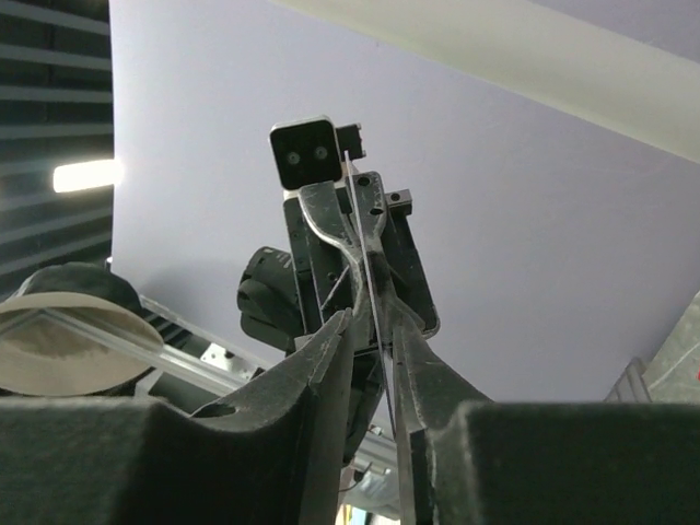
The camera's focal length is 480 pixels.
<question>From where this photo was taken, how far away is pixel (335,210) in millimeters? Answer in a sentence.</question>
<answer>It's about 266mm away.</answer>
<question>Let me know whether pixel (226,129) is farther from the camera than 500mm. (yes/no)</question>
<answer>Yes.</answer>
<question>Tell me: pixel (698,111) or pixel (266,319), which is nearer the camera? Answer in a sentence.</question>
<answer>Pixel (698,111) is in front.</answer>
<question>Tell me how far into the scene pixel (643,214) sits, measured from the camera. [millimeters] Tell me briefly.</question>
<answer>Roughly 516mm from the viewpoint.</answer>
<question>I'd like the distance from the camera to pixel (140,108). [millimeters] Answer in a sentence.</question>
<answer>It's roughly 695mm from the lens.</answer>
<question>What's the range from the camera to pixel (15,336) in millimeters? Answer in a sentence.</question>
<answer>Pixel (15,336) sits about 820mm away.</answer>
